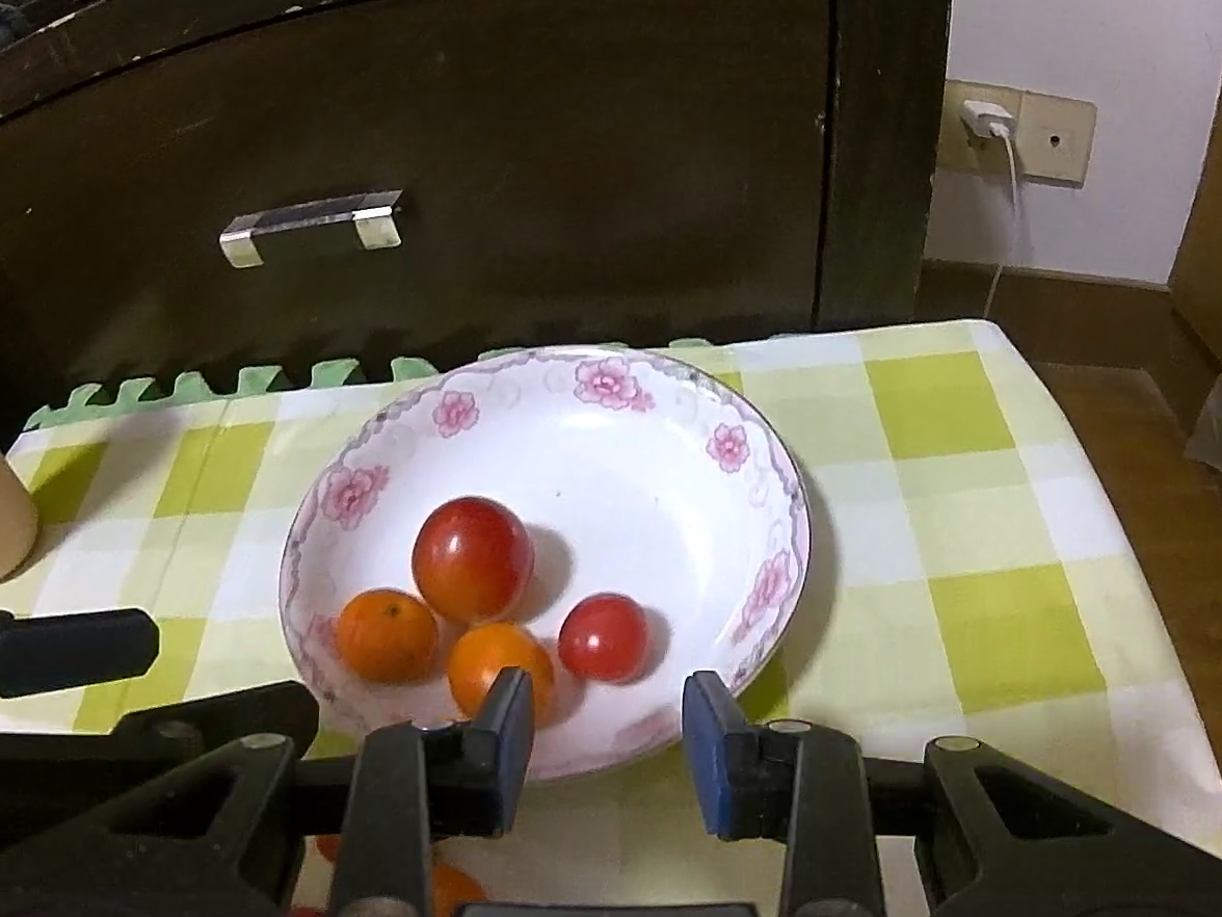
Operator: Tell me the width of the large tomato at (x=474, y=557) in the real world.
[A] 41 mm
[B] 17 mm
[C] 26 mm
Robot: A
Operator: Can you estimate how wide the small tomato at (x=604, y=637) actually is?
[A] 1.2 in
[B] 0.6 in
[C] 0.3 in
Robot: A
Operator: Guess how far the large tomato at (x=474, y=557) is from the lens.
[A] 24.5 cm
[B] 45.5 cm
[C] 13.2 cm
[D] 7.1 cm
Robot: A
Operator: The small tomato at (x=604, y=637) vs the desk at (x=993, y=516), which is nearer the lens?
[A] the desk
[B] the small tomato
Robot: B
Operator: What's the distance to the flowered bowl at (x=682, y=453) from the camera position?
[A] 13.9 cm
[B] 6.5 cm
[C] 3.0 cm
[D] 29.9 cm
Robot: D
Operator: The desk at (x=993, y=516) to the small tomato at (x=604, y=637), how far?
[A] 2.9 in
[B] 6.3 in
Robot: B
